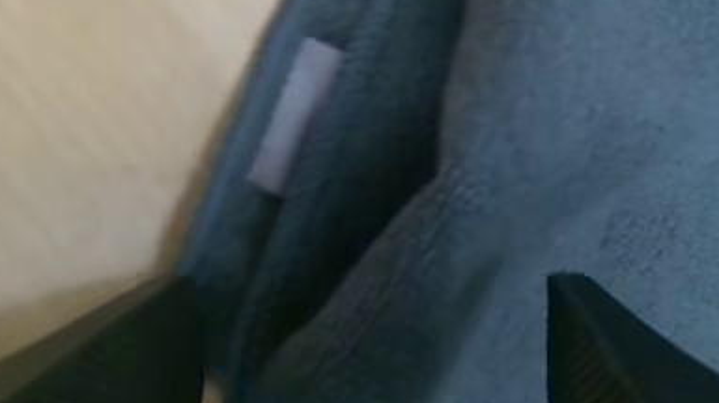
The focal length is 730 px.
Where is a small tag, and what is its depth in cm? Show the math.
Position in the image: (316, 62)
Edges: (265, 190), (324, 45)
Span in pixels = √((324 - 265)² + (190 - 45)²) = 157 px
Physical span ≈ 3.1 cm
Distance = focal length × physical span / span in pixels = 730 × 3.1 / 157 = 14.4 cm
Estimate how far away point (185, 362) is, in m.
0.11
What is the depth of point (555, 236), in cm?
15.0
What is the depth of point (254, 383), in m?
0.12
